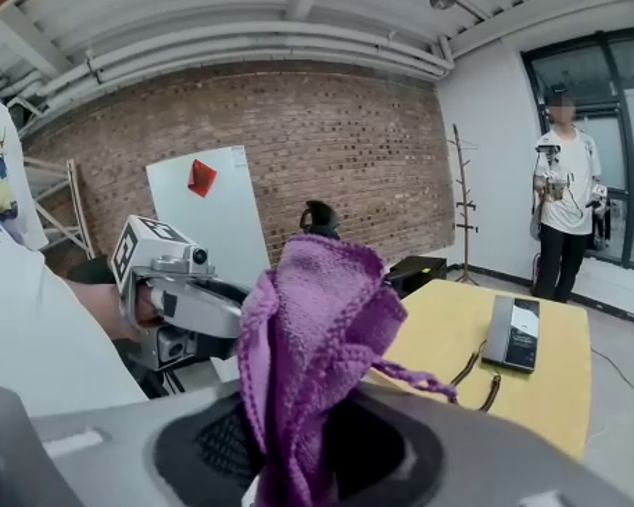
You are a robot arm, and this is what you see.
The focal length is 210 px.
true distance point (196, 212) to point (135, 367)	2.6 feet.
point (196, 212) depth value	3.2 feet.
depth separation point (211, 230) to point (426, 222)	4.7 feet.
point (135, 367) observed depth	2.1 feet.
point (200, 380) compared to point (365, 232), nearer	Point (200, 380).
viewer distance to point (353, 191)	6.6 feet.
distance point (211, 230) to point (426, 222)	7.8 feet.
